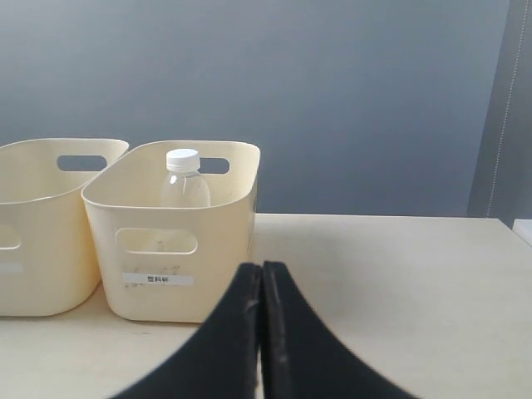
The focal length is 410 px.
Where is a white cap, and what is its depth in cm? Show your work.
Pixel: (181, 160)
Opposite edges: (166, 160), (199, 160)
Apparent span = 199 - 166 = 33 px
Real span: about 3.9 cm
Distance = focal length * real span / apparent span = 410 * 3.9 / 33 = 48.5 cm
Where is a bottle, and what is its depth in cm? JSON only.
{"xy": [185, 189], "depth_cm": 50.0}
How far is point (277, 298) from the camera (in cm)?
9.4
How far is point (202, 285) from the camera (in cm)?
41.8
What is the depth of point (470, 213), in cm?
113.8
